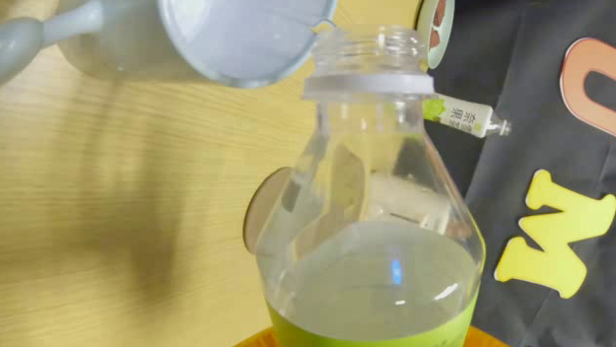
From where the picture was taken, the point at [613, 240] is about 516 millimetres away.
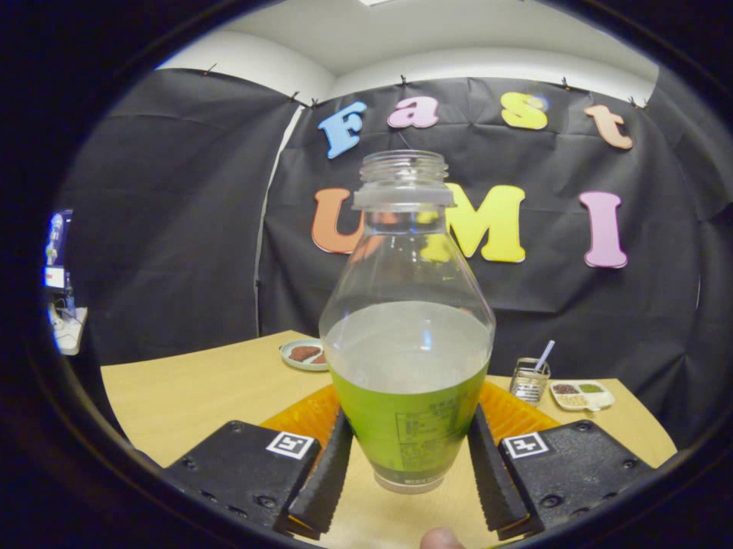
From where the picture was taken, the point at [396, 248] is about 83 millimetres away.
